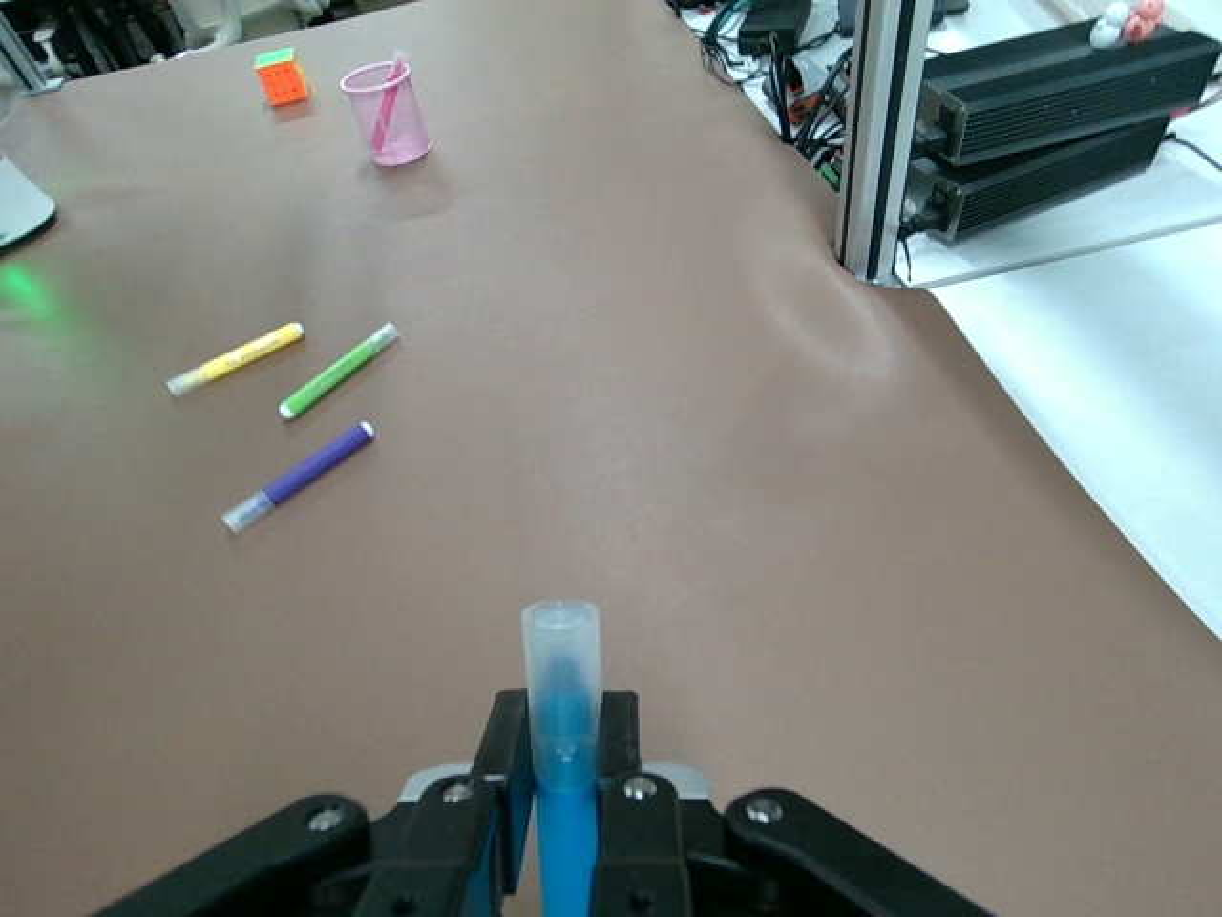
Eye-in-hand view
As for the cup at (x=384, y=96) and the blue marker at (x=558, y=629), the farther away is the cup.
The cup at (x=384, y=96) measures 8 centimeters across.
